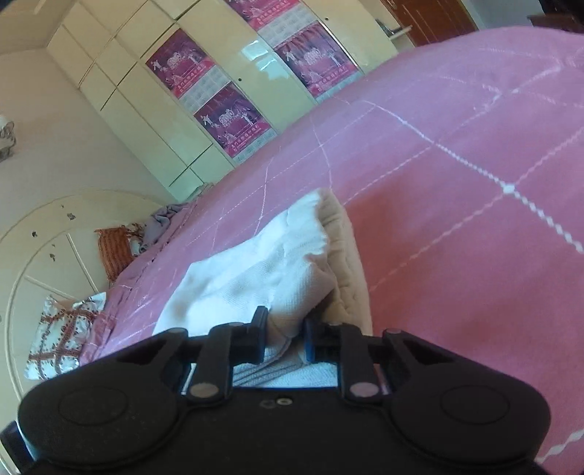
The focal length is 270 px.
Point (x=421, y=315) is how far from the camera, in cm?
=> 13.9 cm
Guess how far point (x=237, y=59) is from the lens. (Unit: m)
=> 1.524 m
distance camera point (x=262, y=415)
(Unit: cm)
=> 5.0 cm
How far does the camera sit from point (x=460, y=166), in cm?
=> 20.3 cm
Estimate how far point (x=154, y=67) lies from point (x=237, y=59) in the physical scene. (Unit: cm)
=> 64.4 cm
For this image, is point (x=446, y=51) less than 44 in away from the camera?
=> yes
